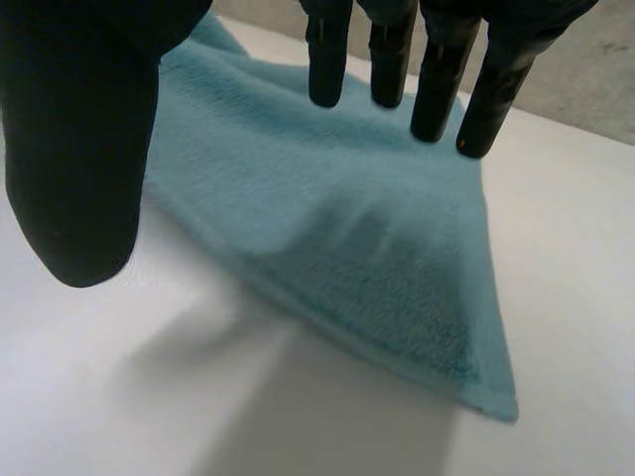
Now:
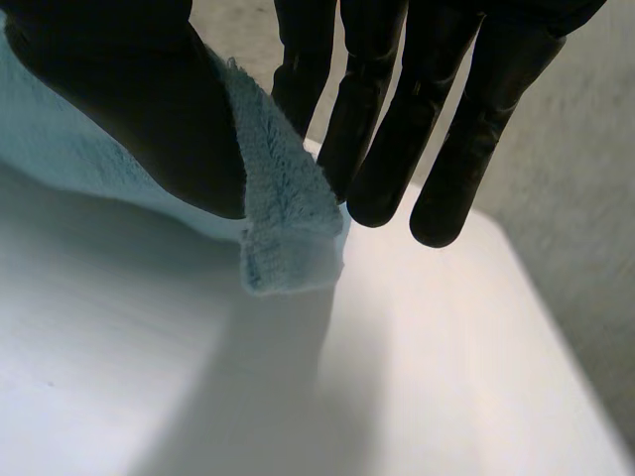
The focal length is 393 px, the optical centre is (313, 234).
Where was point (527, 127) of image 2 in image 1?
out of view
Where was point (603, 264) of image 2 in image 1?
out of view
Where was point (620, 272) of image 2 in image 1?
out of view
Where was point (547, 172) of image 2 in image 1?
out of view
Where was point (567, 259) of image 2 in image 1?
out of view
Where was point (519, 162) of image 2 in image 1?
out of view
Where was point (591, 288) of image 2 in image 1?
out of view
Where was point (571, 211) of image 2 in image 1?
out of view
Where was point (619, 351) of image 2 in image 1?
out of view
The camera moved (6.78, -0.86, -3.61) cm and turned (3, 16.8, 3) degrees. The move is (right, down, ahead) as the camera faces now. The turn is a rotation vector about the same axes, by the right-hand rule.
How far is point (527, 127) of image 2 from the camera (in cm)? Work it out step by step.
Same point in image 1: out of view, so can't triangulate
Estimated depth ≈ 63.8 cm
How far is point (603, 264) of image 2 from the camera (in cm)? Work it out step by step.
Same point in image 1: out of view, so can't triangulate
Estimated depth ≈ 71.0 cm
